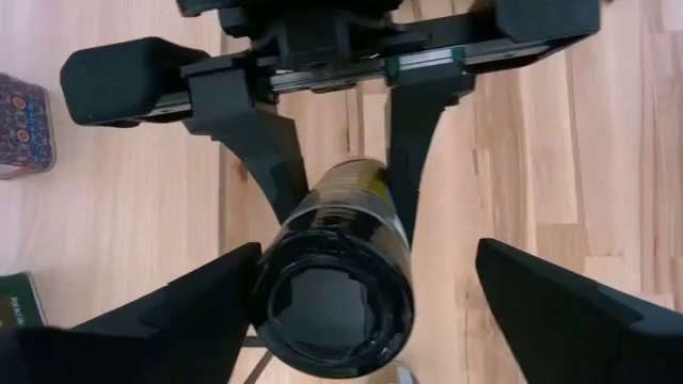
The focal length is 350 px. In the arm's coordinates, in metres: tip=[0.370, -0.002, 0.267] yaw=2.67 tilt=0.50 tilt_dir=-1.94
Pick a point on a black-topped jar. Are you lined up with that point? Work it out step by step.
Black-topped jar: at (333, 308)
Where the gripper would land: (376, 255)
Offset right in the picture: about -0.012 m
Offset up in the picture: about -0.013 m
Picture right, in the arm's axes = (cos(yaw), sin(yaw)) = (cos(2.67), sin(2.67)) = (-0.891, 0.454)
Picture up, in the arm's axes = (-sin(yaw), cos(yaw)) = (-0.454, -0.891)
Move = offset right * picture right + offset up * picture up = -0.012 * (-0.891, 0.454) + (-0.013) * (-0.454, -0.891) = (0.017, 0.006) m
Target = tip + move = (0.370, -0.002) + (0.017, 0.006) = (0.387, 0.004) m
Length of the move = sqrt(0.017^2 + 0.006^2) = 0.018 m
Lined up (within 0.02 m)? 0.018 < 0.02, so yes
